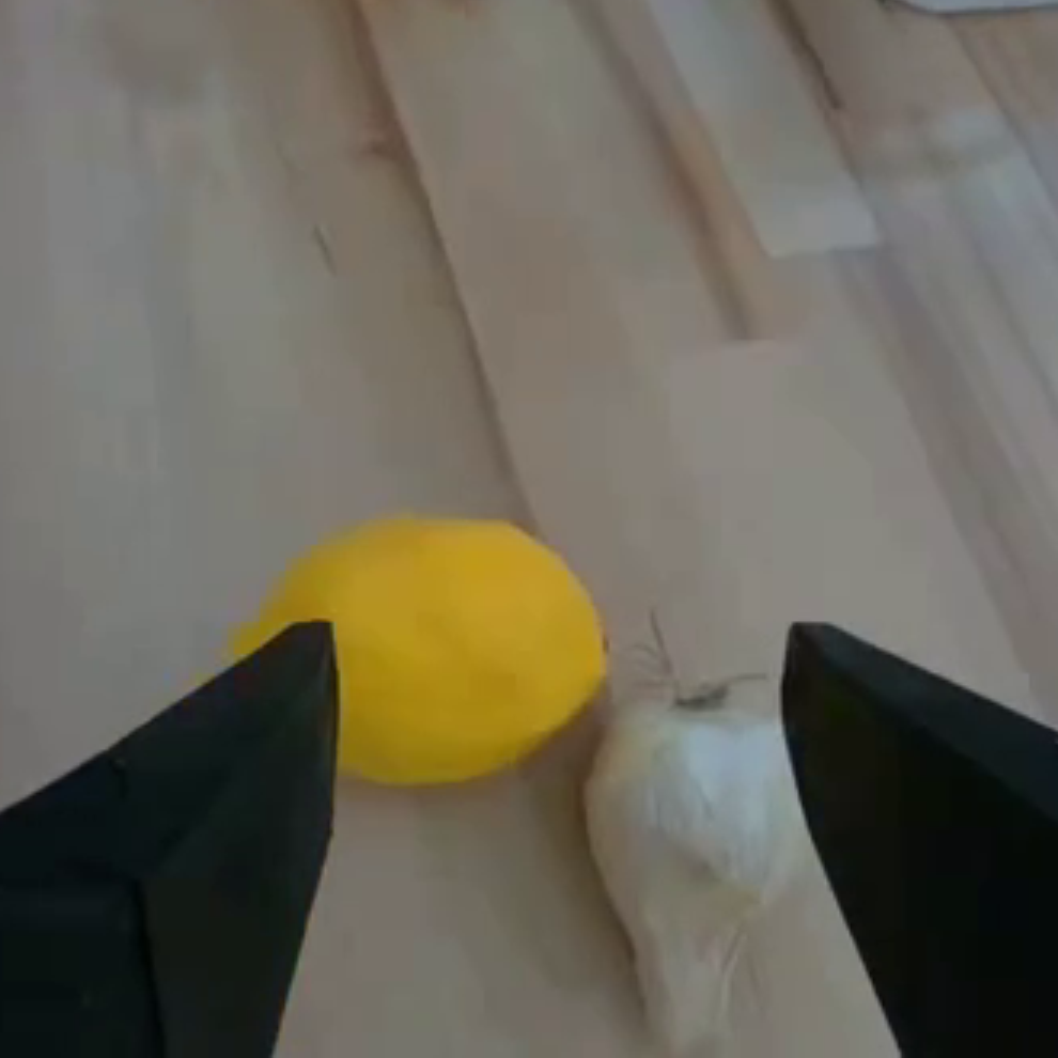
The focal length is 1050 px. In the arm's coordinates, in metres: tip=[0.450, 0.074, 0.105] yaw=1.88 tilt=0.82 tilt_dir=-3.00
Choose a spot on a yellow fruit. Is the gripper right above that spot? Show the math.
Yellow fruit: pixel (453, 607)
Going straight down, the gripper lands at: (433, 822)
Offset right in the image: about -0.003 m
Offset up in the image: about 0.029 m
Image right, in the arm's axes = (cos(yaw), sin(yaw)) = (cos(1.88), sin(1.88)) = (-0.304, 0.953)
Image up, in the arm's axes = (-sin(yaw), cos(yaw)) = (-0.953, -0.304)
Move = offset right * image right + offset up * image up = -0.003 * (-0.304, 0.953) + 0.029 * (-0.953, -0.304) = (-0.027, -0.012) m
Goal = tip + move = (0.450, 0.074) + (-0.027, -0.012) = (0.423, 0.062) m
Distance to move = sqrt((-0.027)^2 + (-0.012)^2) = 0.030 m
Lined up (within 0.02 m)? 0.030 >= 0.02, so no
